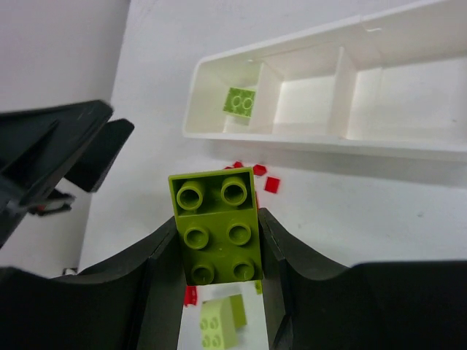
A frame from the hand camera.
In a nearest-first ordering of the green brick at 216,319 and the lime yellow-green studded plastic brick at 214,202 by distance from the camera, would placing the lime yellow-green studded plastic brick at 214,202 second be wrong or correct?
wrong
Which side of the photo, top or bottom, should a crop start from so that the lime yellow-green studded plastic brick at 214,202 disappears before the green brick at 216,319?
top
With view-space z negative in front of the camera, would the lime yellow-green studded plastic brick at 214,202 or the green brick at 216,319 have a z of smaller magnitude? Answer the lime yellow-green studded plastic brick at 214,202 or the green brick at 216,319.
the lime yellow-green studded plastic brick
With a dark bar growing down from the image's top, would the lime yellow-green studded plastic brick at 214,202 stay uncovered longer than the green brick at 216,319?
no
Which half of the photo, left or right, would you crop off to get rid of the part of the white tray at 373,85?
right
